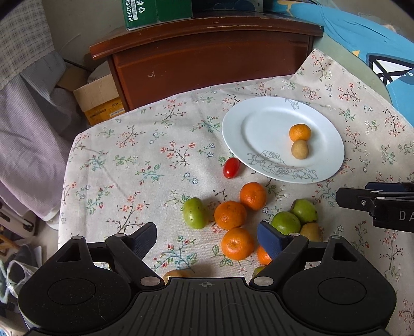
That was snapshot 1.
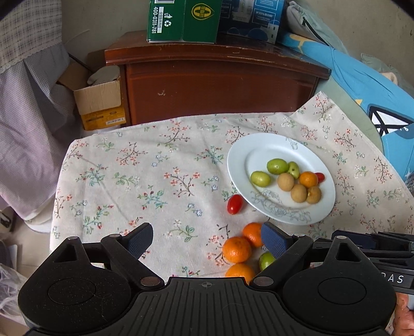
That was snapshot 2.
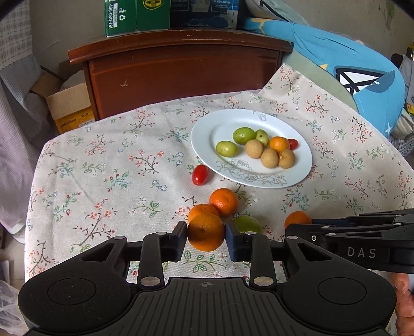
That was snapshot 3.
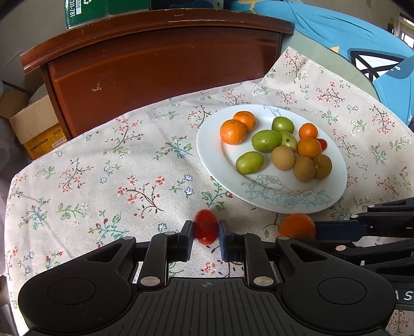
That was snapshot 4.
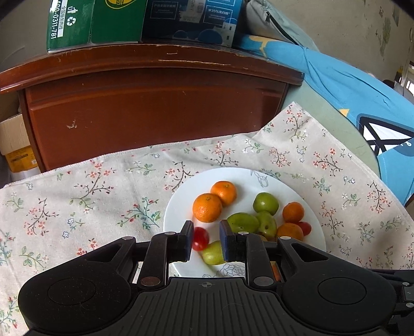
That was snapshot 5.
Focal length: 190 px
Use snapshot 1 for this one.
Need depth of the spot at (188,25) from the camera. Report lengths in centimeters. 25.0 centimetres.
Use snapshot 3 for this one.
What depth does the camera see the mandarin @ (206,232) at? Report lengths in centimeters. 14.1 centimetres.
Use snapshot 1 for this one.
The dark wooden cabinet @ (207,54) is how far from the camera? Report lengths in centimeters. 32.0 centimetres.
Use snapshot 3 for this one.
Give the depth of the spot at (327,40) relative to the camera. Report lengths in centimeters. 27.8 centimetres.
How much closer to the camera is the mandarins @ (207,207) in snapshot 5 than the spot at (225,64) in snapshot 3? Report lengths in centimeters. 16.4 centimetres.
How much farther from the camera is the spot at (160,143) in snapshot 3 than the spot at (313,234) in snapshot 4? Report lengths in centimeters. 16.3 centimetres.
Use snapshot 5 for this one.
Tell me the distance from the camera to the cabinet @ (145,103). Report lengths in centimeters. 23.7 centimetres.
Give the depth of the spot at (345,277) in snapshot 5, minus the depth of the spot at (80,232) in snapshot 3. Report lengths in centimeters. -13.8 centimetres.
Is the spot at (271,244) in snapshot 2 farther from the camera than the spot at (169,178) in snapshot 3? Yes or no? No.
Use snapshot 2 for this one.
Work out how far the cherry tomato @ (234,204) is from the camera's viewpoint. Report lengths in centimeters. 25.6 centimetres.
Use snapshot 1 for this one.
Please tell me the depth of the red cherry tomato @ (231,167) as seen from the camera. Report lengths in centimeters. 24.6 centimetres.
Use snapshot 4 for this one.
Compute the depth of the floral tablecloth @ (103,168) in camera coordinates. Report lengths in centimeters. 21.7 centimetres.
